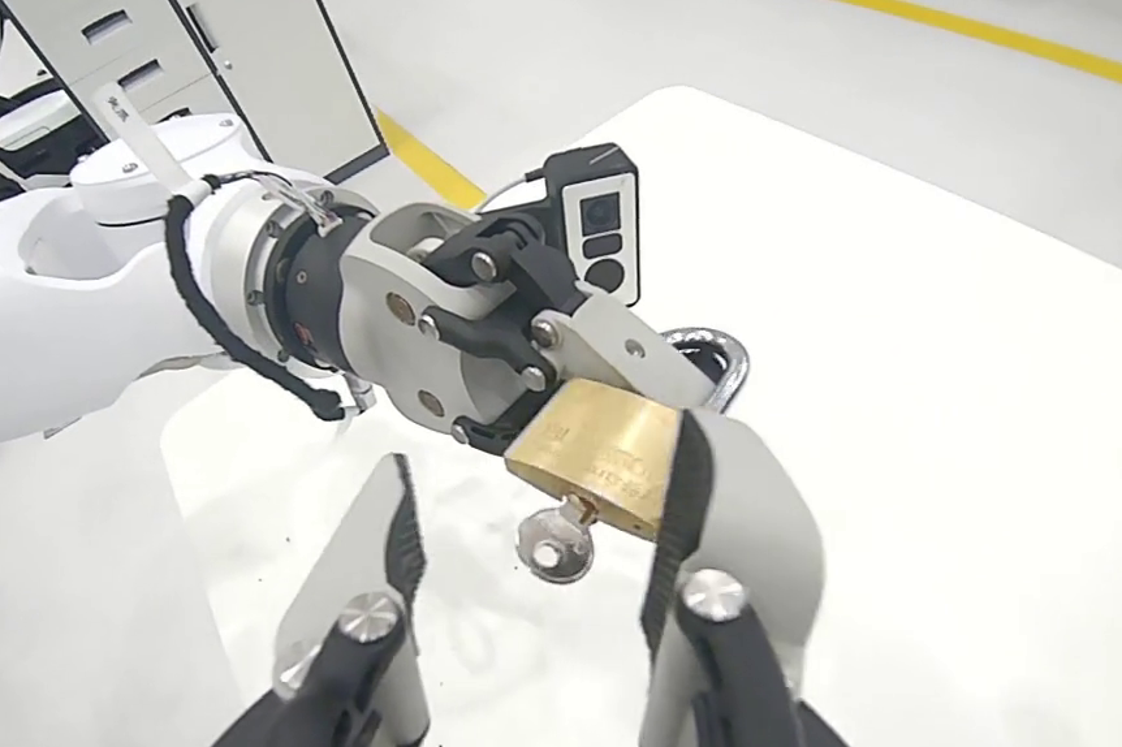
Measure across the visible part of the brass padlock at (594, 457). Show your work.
Physical size ≈ 3.2 cm
Endpoints: (577, 502), (621, 389)
Apparent size = √((621 − 577)² + (502 − 389)²) = 121 px
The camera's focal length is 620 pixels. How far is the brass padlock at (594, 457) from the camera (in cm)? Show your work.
Distance = focal length × physical size ÷ apparent size = 620 × 3.2 ÷ 121 = 16.4 cm
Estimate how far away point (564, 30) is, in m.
2.373
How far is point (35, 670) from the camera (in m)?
1.333
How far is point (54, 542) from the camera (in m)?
1.549
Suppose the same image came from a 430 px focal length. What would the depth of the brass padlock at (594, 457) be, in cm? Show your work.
Distance = focal length × physical size ÷ apparent size = 430 × 3.2 ÷ 121 = 11.4 cm
